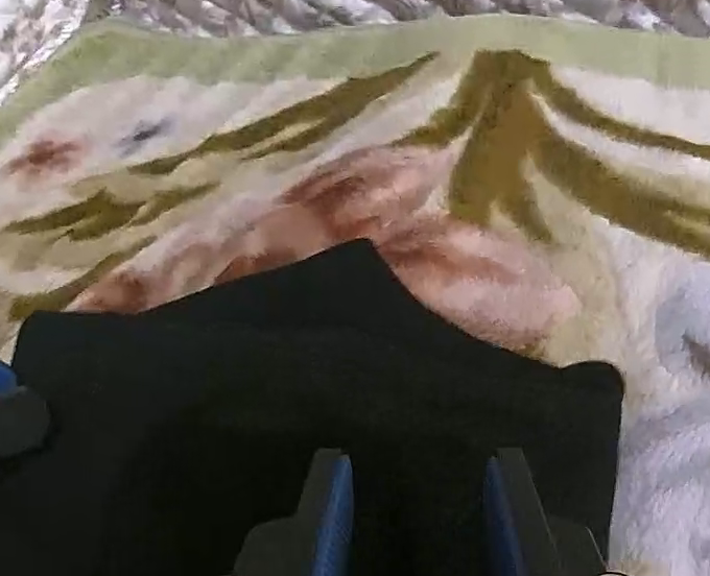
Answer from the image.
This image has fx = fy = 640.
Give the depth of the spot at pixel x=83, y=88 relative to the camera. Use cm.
47.2 cm

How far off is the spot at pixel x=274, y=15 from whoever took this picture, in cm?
49.4 cm

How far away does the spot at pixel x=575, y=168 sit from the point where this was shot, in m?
0.276 m

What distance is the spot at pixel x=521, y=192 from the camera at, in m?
0.271 m

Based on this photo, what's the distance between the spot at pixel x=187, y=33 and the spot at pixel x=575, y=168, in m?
0.405 m

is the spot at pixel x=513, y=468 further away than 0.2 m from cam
no

